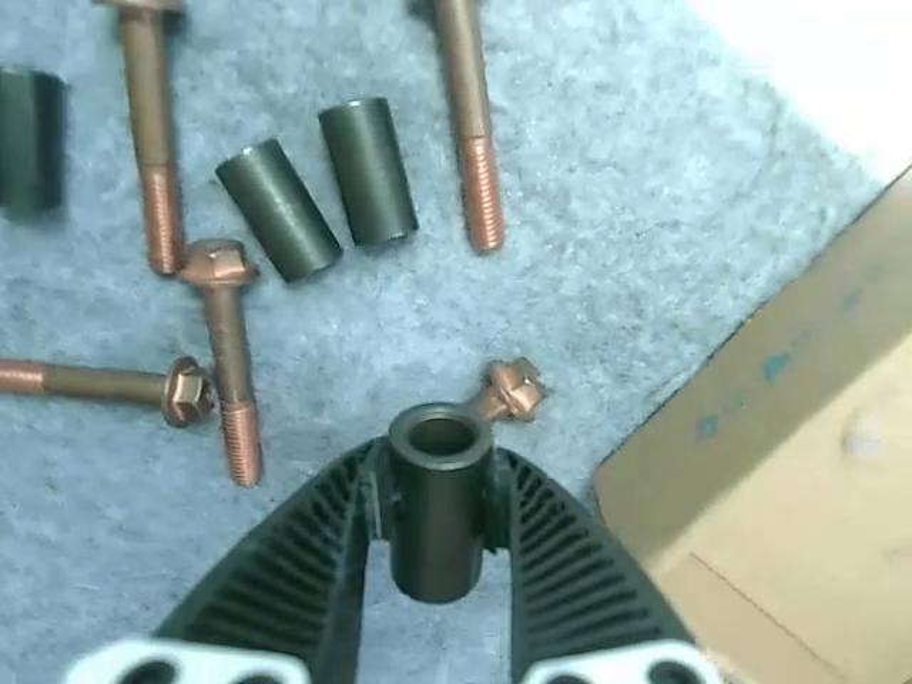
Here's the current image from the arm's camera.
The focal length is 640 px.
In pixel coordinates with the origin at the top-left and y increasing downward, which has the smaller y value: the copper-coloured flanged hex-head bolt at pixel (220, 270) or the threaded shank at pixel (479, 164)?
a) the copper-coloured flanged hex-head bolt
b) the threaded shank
b
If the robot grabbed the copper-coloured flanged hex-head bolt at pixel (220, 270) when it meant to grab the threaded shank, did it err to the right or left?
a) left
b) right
a
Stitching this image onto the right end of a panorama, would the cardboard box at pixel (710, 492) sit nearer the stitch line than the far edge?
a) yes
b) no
b
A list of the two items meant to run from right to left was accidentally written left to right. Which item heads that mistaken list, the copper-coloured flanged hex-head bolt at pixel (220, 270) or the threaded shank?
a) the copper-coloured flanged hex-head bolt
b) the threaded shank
a
